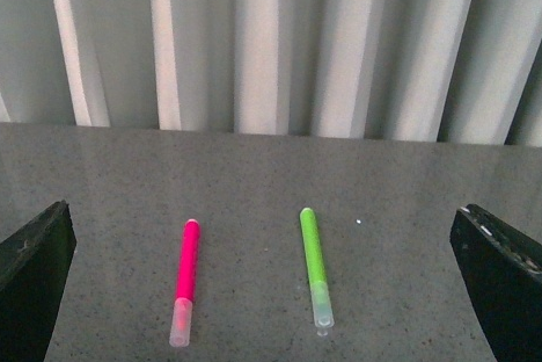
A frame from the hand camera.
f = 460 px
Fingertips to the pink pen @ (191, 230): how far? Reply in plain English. About 36.9cm from the pink pen.
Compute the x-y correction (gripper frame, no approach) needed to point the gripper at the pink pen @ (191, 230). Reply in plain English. It's 3.4cm left and 25.8cm down.
